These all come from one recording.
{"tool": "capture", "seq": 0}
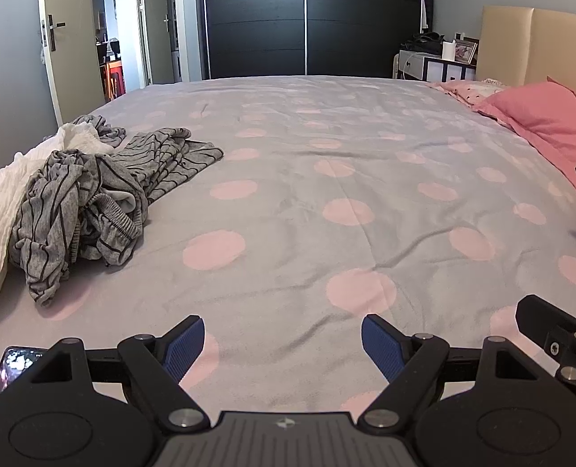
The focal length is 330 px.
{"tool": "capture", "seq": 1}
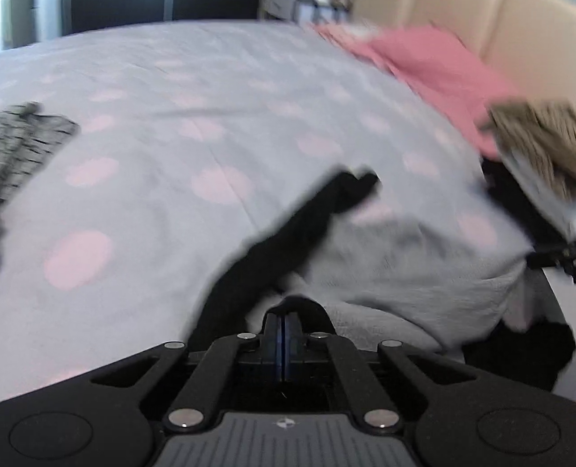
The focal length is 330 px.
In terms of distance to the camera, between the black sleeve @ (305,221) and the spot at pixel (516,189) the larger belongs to the spot at pixel (516,189).
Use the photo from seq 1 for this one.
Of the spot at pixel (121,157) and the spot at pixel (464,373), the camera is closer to the spot at pixel (464,373).
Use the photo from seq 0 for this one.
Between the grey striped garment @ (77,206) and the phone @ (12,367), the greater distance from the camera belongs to the grey striped garment.
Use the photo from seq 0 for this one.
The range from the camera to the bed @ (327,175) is 549 millimeters.
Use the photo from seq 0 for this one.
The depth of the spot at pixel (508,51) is 1204 millimeters.
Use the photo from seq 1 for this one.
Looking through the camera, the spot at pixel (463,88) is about 786 millimeters away.
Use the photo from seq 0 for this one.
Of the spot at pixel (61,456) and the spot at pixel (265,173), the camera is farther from the spot at pixel (265,173).
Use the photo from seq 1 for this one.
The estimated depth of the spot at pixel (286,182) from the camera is 415 millimeters.
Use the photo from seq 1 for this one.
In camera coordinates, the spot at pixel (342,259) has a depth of 320 millimeters.
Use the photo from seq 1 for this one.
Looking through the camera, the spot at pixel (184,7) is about 1867 millimeters away.
